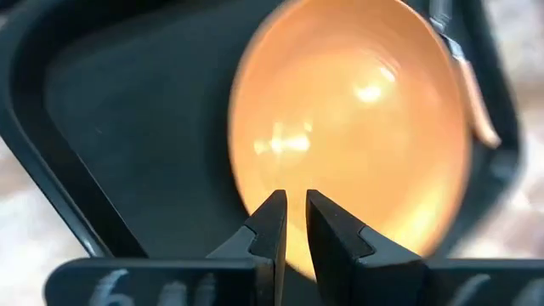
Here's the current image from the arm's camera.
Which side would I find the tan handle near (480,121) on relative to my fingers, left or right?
right
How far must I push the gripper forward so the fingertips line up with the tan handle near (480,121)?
22.5 cm
